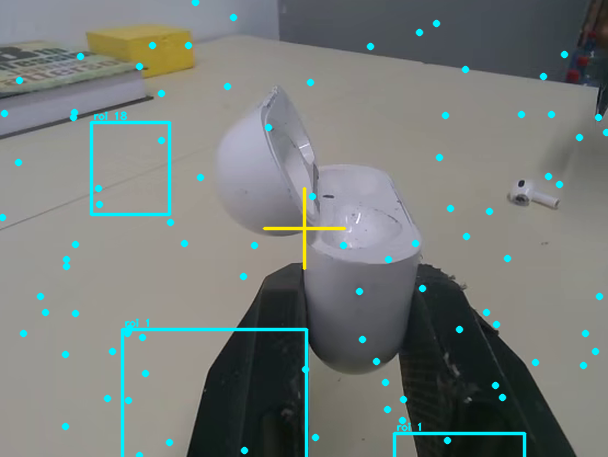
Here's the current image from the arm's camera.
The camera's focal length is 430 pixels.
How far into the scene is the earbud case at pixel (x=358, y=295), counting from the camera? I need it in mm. Approximately 71 mm.
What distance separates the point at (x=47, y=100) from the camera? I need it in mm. Its depth is about 416 mm.
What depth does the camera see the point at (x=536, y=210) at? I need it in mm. Roughly 279 mm.
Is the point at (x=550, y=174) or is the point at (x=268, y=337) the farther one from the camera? the point at (x=550, y=174)
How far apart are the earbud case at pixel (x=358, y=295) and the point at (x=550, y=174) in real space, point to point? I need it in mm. About 314 mm.
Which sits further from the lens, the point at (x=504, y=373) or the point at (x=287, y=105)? The point at (x=287, y=105) is further.
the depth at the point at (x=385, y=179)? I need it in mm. Approximately 93 mm.
